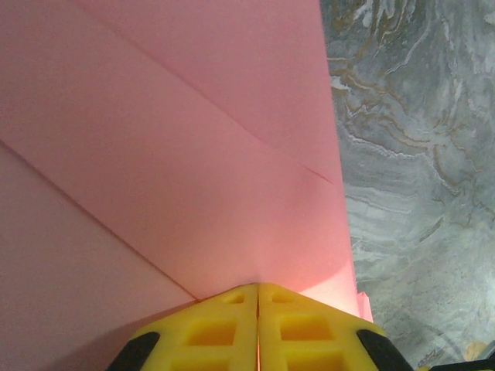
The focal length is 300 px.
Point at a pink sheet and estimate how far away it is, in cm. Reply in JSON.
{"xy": [179, 116], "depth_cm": 6.6}
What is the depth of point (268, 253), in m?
0.090
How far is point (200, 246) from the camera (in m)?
0.076
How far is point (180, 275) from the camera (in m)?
0.075
